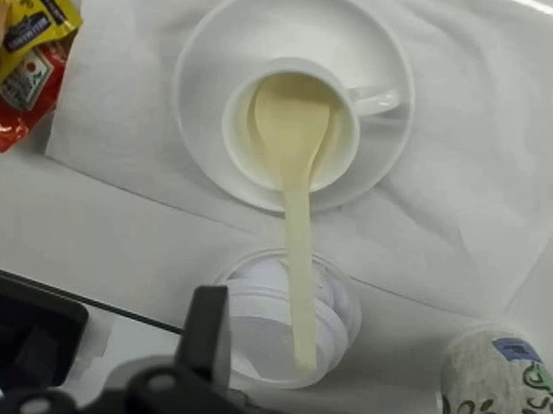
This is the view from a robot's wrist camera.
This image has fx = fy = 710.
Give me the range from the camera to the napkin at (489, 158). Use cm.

37.1 centimetres

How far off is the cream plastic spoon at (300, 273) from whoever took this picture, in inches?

13.3 inches

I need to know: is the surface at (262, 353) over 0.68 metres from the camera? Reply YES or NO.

NO

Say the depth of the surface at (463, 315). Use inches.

16.4 inches

